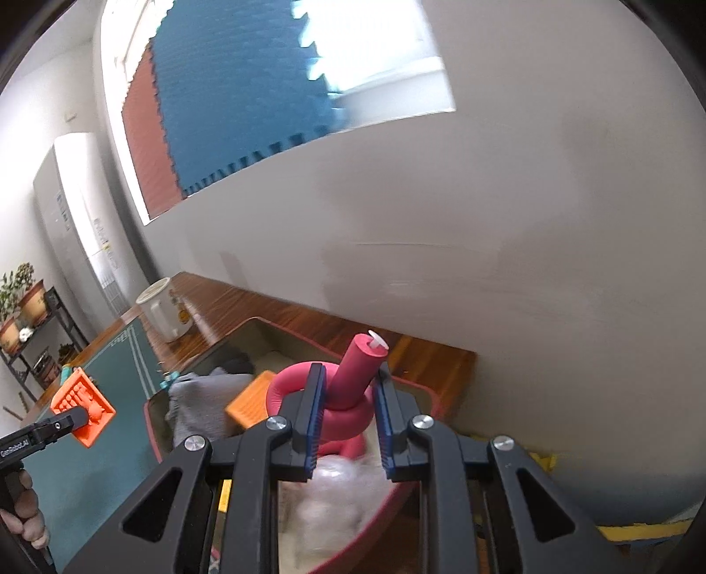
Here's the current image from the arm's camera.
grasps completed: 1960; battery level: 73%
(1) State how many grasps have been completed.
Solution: 1960 grasps have been completed.
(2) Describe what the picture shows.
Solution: A dark two-fingered gripper is at a pink knotted object above a red-rimmed container of assorted items on a wooden table, with a mug, potted plants and a window partly covered by blue and red mats in the background.
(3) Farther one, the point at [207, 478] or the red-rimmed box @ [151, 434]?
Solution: The red-rimmed box @ [151, 434].
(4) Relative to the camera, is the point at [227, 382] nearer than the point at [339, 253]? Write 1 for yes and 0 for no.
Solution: 1
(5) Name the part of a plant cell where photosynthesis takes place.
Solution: The chloroplast
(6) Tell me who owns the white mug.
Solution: Can't tell from the photo.
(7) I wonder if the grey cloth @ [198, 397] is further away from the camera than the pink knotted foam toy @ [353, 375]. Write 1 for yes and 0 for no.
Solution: 1
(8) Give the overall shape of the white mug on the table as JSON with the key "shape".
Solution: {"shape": "cylindrical"}
